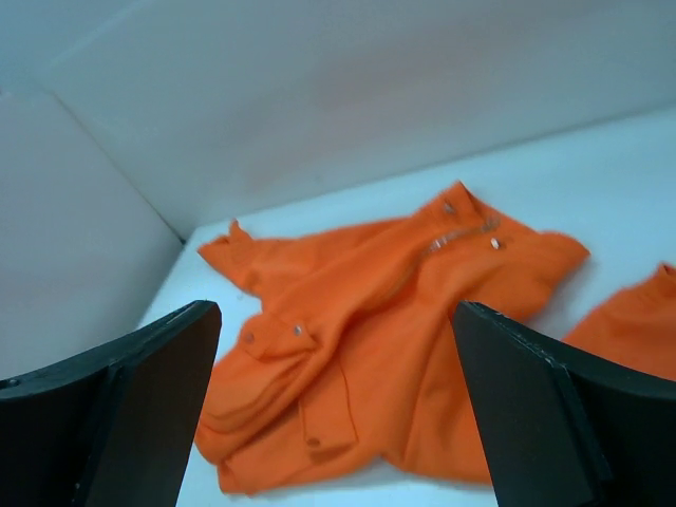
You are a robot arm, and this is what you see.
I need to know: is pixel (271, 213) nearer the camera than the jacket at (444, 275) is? no
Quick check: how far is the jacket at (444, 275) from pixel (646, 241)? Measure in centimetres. approximately 26.2 cm
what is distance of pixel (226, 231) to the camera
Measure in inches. approximately 42.8 in
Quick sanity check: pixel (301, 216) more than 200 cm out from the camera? no
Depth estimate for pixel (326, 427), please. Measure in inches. approximately 20.9 in
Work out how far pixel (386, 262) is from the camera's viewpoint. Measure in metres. approximately 0.669 m
